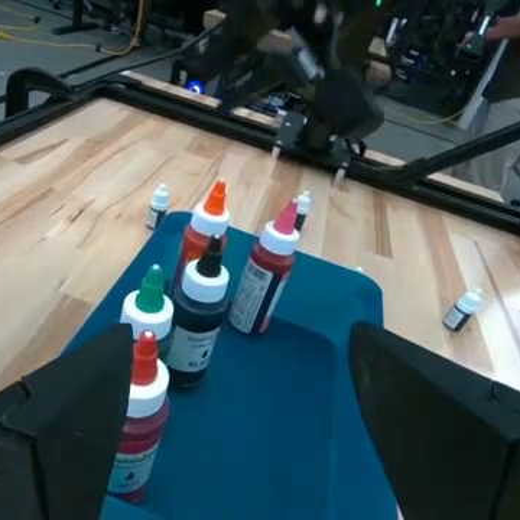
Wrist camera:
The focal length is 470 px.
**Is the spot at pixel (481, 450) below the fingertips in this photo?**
Yes.

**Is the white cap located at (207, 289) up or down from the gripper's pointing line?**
You'd move down.

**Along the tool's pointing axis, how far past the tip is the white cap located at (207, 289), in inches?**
6.3 in ahead.

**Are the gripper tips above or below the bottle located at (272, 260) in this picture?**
The gripper tips appear below the bottle located at (272, 260) in the picture.

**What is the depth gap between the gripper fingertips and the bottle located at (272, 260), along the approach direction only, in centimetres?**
Roughly 23.7 cm.

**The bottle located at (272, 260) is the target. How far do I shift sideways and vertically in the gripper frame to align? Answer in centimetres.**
You'd move 4.2 cm right and 6.3 cm down.

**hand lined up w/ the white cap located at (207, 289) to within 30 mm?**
no

